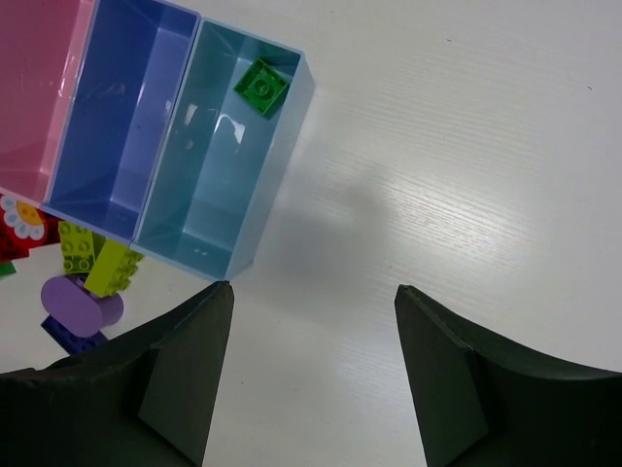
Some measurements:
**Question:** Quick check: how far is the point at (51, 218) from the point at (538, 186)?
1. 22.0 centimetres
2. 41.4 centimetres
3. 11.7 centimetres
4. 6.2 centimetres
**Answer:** 2

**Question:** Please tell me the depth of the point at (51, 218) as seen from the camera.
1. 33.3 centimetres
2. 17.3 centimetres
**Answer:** 1

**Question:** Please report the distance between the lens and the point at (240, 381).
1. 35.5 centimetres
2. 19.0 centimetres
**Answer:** 1

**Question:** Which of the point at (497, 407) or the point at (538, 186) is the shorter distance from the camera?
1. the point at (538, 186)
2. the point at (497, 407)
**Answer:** 2

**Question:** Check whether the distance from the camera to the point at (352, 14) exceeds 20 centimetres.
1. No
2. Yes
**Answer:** 2

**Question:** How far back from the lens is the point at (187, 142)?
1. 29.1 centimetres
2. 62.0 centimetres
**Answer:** 1

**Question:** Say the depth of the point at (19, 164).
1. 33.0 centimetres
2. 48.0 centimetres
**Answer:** 1

